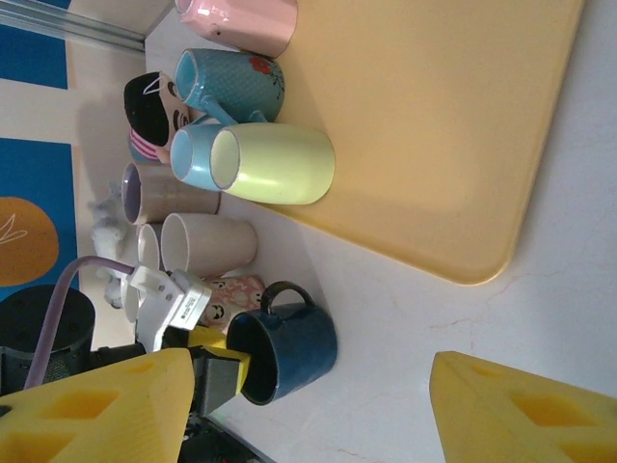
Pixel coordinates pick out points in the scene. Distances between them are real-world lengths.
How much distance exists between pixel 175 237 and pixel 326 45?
279mm

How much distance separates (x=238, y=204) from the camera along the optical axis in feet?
1.728

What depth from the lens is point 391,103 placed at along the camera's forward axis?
0.329 m

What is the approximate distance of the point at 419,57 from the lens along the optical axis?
0.307 metres

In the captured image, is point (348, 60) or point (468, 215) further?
point (348, 60)

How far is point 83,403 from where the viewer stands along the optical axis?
72mm

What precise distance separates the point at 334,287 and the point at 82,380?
332 mm

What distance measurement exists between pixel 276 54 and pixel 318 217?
0.658ft

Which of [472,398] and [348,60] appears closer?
[472,398]

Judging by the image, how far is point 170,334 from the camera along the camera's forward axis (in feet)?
1.117

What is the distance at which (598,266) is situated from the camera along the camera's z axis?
8.91 inches

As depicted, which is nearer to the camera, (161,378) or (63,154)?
(161,378)

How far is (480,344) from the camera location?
11.12 inches

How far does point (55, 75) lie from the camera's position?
73.3 centimetres

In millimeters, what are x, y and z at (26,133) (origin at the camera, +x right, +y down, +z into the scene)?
(-523, -183, 700)

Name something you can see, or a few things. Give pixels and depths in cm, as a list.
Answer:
- dark blue mug [299, 352]: 35.5 cm

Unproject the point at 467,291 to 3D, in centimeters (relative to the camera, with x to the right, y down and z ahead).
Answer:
(12.3, 4.6, 28.9)

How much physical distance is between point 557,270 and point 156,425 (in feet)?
0.839
